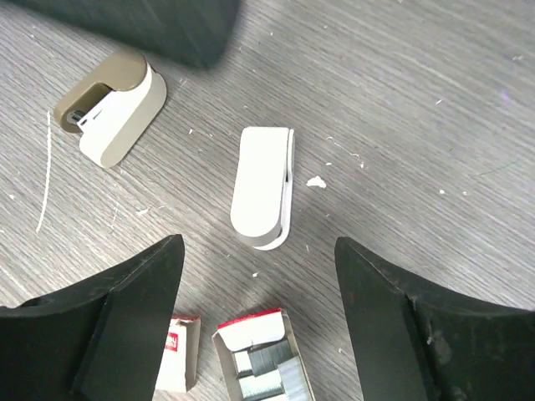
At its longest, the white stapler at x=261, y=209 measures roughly 61mm.
